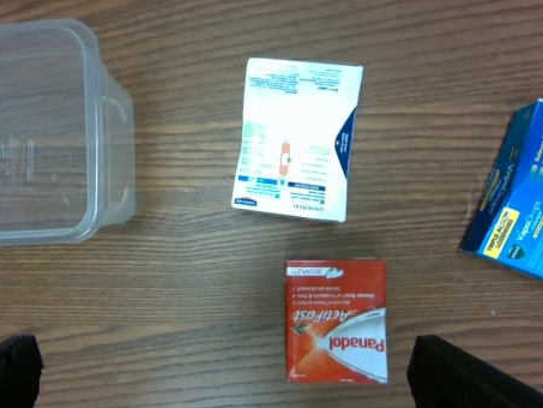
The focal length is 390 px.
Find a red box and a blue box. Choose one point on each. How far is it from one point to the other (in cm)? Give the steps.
Red box: at (336, 287), depth ≈ 27.5 cm
Blue box: at (538, 226), depth ≈ 25.7 cm
Gap in the image plane ≈ 13.8 cm
Depth gap = 27.5 − 25.7 = 1.8 cm
Total distance = √(gap in the image plane² + depth gap²) = √(13.8² + 1.8²) = 13.9 cm
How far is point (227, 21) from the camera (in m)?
0.316
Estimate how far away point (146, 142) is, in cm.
32.4
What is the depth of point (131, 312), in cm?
32.4
